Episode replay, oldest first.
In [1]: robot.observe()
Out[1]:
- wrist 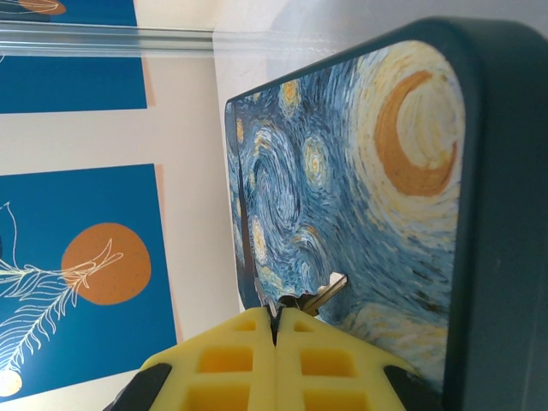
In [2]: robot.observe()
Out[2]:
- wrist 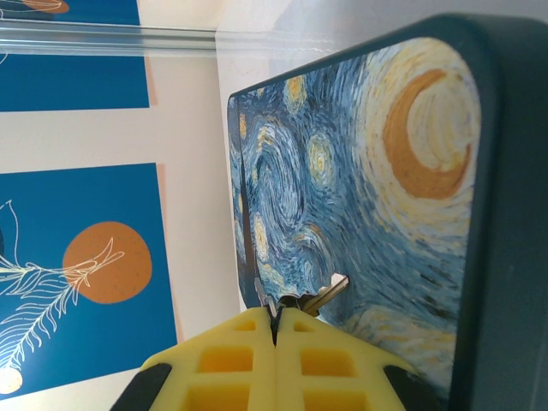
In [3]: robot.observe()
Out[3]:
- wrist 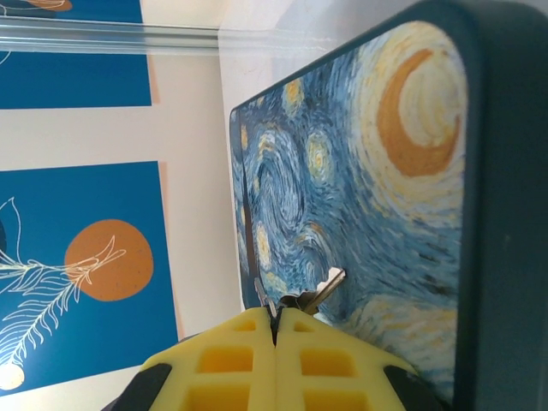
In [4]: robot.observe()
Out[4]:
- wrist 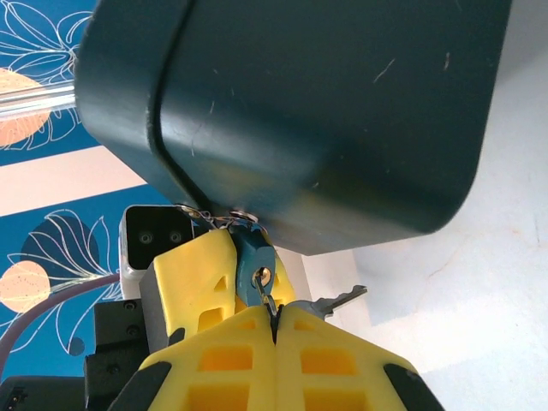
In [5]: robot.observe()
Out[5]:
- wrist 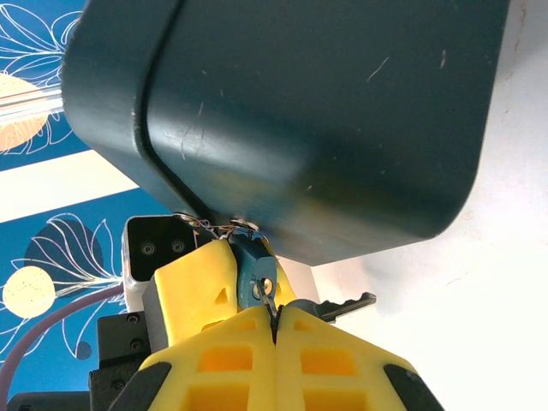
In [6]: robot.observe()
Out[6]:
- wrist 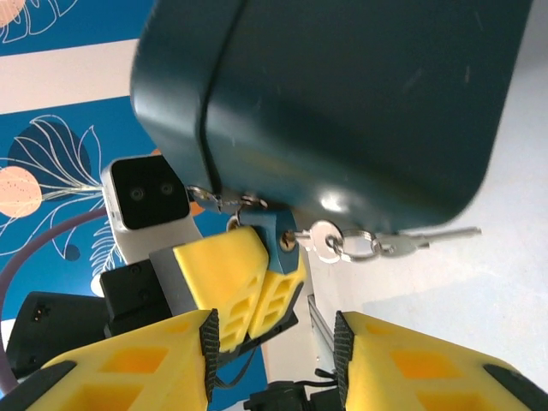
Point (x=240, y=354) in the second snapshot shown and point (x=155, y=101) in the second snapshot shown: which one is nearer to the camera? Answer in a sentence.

Point (x=240, y=354) in the second snapshot shown is in front.

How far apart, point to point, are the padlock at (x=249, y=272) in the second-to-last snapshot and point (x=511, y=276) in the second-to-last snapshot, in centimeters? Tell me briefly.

Around 11.0 centimeters, point to point.

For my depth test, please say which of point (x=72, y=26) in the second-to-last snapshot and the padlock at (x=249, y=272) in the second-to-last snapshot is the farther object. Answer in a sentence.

Point (x=72, y=26) in the second-to-last snapshot is more distant.

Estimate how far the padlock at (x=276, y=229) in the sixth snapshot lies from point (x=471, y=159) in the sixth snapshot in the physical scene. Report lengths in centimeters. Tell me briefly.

Looks like 7.1 centimeters.

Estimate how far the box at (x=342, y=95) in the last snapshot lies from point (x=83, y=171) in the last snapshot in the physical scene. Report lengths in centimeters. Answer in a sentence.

It's about 74.2 centimeters.

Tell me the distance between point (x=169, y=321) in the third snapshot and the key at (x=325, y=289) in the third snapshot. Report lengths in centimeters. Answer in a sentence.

I'd say 68.2 centimeters.

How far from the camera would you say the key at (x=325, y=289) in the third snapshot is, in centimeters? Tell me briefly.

Maybe 9.1 centimeters.

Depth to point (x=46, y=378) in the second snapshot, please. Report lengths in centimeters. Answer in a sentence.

It's 63.7 centimeters away.

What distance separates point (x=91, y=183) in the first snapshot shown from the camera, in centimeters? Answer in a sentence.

Point (x=91, y=183) in the first snapshot shown sits about 63.4 centimeters away.

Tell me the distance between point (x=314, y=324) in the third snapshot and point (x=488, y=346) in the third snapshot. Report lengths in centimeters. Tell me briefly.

Approximately 3.6 centimeters.

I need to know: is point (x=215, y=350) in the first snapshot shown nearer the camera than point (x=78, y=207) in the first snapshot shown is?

Yes

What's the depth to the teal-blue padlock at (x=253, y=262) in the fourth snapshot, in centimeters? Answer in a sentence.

Its depth is about 12.1 centimeters.

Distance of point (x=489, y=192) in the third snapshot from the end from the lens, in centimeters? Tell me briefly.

About 13.8 centimeters.

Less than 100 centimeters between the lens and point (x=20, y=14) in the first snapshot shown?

Yes

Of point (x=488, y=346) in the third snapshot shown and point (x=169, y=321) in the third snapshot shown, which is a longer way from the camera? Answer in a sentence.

Point (x=169, y=321) in the third snapshot shown sits farther back.

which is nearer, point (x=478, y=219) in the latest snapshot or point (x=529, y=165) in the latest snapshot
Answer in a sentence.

Point (x=529, y=165) in the latest snapshot is the nearer one.

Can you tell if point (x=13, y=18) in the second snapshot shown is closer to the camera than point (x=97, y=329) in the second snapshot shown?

Yes

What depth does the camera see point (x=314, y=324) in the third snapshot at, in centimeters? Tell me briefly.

8.0 centimeters or so.

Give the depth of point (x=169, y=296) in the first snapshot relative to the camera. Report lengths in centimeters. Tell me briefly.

Around 69.1 centimeters.

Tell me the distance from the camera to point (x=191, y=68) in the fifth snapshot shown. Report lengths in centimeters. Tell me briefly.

Estimated at 6.4 centimeters.

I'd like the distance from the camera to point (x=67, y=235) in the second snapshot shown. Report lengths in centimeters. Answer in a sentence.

That's 62.8 centimeters.

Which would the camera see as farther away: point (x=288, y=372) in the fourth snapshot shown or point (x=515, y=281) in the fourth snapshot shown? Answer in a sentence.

That's point (x=515, y=281) in the fourth snapshot shown.

